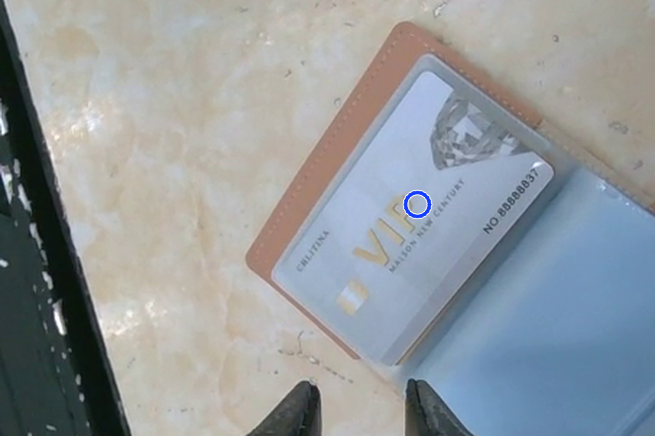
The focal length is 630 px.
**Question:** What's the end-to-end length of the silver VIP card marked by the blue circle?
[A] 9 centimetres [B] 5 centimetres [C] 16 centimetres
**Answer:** [A] 9 centimetres

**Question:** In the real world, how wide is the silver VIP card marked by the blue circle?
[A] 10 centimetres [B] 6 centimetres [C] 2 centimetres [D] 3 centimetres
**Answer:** [B] 6 centimetres

